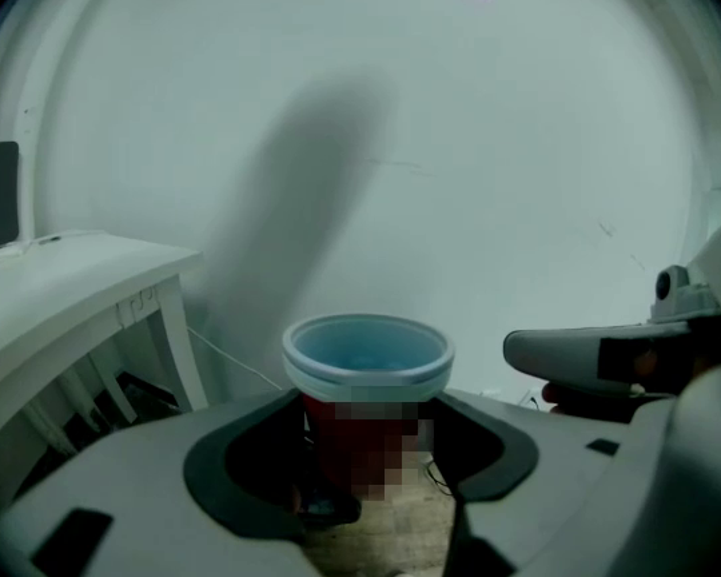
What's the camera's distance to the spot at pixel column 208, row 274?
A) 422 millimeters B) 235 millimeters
A
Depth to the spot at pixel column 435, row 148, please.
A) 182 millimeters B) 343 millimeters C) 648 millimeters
B
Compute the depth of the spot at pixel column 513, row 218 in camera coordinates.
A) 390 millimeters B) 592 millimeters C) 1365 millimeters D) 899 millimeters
A
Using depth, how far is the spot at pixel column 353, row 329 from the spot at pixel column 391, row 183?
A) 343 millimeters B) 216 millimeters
A
